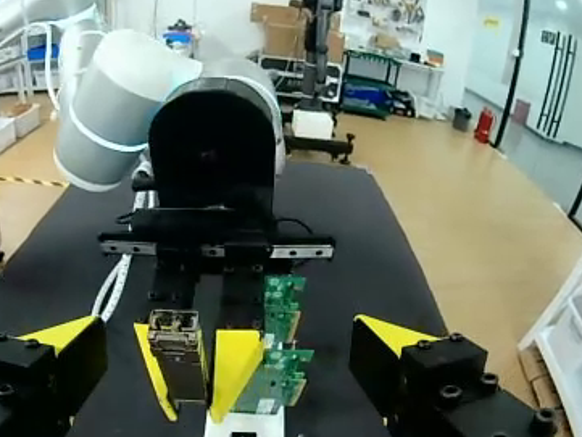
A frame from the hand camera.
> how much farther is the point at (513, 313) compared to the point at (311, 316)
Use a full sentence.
Behind the point at (311, 316), at a greater camera distance, sits the point at (513, 313), by 3.4 ft.
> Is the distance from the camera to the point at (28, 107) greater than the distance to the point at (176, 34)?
no
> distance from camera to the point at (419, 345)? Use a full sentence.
The point at (419, 345) is at a depth of 0.3 ft.
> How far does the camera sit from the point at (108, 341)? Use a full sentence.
The point at (108, 341) is at a depth of 1.2 ft.
